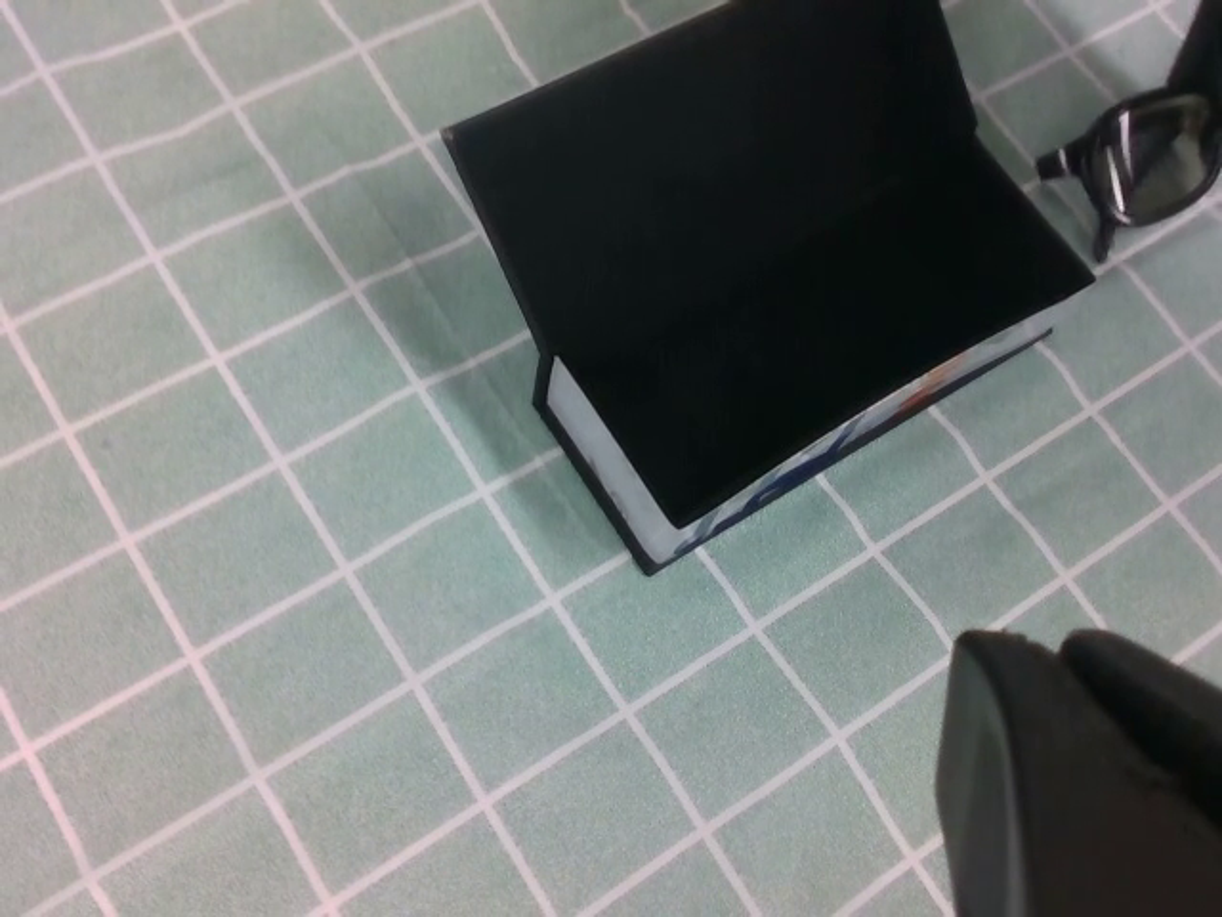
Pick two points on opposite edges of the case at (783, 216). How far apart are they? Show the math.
True size ≈ 15.6 cm
Endpoints: (539, 357), (973, 108)
Size in pixels = √((973 - 539)² + (357 - 108)²) = 500 px
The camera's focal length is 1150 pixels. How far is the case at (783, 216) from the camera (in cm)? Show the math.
Distance from the camera = focal length · true size / size in pixels = 1150 · 15.6 / 500 = 35.9 cm
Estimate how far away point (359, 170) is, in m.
0.384
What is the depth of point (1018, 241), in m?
0.350
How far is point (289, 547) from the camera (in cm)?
33.5
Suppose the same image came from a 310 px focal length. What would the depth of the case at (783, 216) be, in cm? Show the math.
Distance from the camera = focal length · true size / size in pixels = 310 · 15.6 / 500 = 9.7 cm
